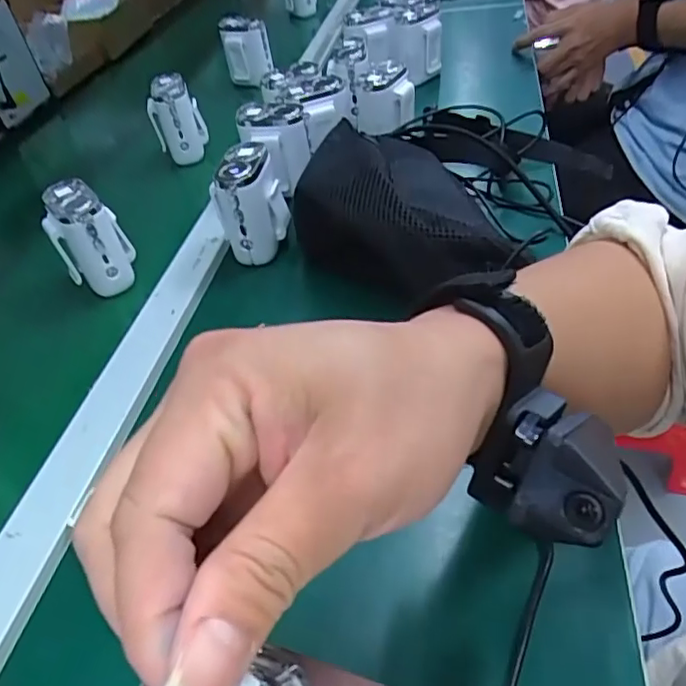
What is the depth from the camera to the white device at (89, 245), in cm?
50.1
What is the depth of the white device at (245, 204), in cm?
50.8
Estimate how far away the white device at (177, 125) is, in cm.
67.9
